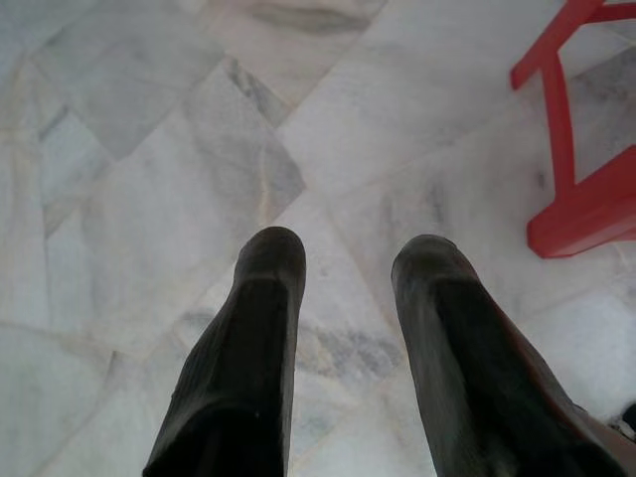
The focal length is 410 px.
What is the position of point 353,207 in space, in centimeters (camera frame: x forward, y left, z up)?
(70.3, -5.4, 5.4)

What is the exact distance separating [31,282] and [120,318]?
0.776 feet

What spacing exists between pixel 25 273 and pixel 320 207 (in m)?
0.644

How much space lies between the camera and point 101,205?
826 millimetres

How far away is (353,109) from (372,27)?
0.579ft

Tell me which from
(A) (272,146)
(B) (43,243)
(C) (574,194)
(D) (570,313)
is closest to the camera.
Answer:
(C) (574,194)

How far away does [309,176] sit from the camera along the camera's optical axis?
2.393 ft

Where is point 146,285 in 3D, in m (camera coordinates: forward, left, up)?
(0.768, 0.335, -0.091)

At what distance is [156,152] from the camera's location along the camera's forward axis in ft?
2.678

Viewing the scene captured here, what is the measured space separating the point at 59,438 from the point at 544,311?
89.7 cm

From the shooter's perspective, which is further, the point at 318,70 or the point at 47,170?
the point at 47,170

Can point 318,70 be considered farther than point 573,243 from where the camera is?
Yes

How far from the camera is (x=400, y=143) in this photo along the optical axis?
70.7cm

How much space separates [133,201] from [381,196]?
494mm

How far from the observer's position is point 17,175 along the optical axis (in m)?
0.876

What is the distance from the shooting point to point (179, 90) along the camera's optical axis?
82.9cm

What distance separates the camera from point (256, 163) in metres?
0.757

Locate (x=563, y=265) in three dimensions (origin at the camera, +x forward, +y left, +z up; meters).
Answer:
(0.621, -0.374, -0.043)

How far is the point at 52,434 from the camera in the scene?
2.528 ft

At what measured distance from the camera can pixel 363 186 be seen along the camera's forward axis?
2.317 feet

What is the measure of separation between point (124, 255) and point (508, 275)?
701 mm

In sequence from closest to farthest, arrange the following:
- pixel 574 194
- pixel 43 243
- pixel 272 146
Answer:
1. pixel 574 194
2. pixel 272 146
3. pixel 43 243

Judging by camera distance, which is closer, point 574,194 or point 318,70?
point 574,194
